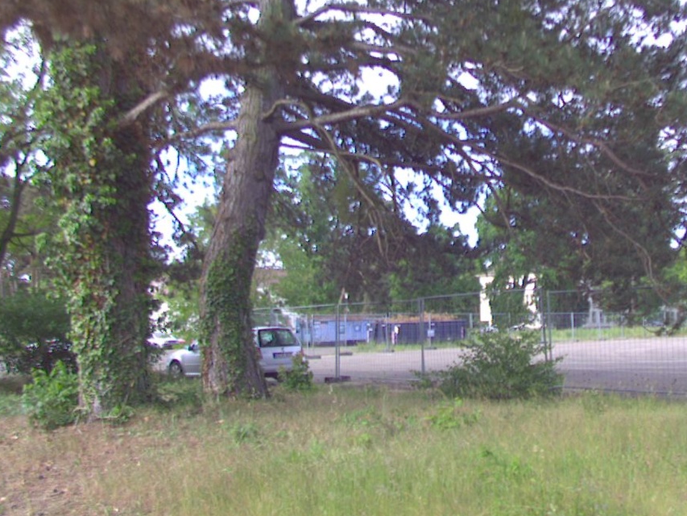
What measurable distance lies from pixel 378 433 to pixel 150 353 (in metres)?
3.65

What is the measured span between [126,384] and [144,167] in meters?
2.69

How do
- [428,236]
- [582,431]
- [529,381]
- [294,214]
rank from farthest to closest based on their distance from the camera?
[294,214] > [428,236] > [529,381] > [582,431]

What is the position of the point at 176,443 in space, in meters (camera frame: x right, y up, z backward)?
(-1.72, -1.90, -8.58)

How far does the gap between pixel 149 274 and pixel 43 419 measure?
2.13 m

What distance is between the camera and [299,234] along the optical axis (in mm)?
19559

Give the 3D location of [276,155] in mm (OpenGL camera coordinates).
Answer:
(-1028, 1586, -13269)

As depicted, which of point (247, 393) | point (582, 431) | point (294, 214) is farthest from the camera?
point (294, 214)

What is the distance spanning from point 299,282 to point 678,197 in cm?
4656

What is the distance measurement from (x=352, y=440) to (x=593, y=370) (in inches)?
709

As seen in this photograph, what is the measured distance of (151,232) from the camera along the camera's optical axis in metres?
10.8

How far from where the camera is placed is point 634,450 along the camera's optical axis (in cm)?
704

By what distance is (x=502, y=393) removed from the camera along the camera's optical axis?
12629 millimetres

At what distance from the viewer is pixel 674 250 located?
10654 millimetres

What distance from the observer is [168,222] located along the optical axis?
36.2 ft

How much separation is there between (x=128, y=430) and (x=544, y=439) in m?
4.81

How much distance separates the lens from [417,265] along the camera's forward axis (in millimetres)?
17868

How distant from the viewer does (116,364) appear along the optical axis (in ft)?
32.7

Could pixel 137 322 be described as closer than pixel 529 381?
Yes

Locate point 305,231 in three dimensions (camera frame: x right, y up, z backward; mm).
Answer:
(-857, 599, -19750)

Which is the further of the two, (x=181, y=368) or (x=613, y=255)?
(x=181, y=368)

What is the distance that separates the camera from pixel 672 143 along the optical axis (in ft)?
32.5

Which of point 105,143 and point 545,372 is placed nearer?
point 105,143
